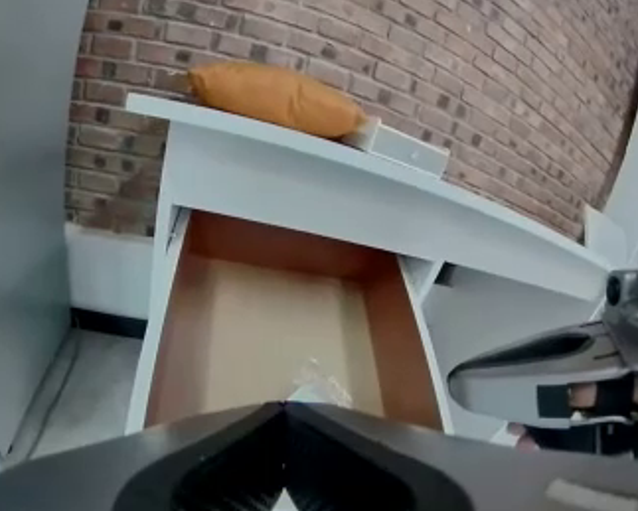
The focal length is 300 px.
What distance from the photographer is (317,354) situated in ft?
1.233

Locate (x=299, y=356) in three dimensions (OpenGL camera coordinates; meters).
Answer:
(-0.024, -0.127, -0.363)

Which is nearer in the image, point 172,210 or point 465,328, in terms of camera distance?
point 172,210

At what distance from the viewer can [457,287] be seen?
982 mm

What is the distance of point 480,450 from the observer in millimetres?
68

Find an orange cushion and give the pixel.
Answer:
(271, 97)

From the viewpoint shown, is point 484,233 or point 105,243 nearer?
point 484,233

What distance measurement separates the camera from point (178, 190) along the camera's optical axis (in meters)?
0.249

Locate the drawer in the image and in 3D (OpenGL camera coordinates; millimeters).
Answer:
[249,320], at (-87, -84, -367)

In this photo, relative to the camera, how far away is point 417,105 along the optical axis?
826 millimetres

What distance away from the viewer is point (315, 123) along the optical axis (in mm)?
618

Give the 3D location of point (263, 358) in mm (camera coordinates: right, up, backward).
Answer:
(-65, -124, -342)

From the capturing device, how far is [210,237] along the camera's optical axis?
14.88 inches

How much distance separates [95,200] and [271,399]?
749 millimetres

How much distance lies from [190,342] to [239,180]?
194 millimetres

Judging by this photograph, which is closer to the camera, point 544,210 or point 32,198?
point 32,198

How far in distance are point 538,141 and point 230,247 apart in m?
1.238

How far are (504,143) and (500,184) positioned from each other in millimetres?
156

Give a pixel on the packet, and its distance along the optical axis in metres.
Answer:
(317, 387), 0.344 metres

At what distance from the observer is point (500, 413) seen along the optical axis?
14.6cm
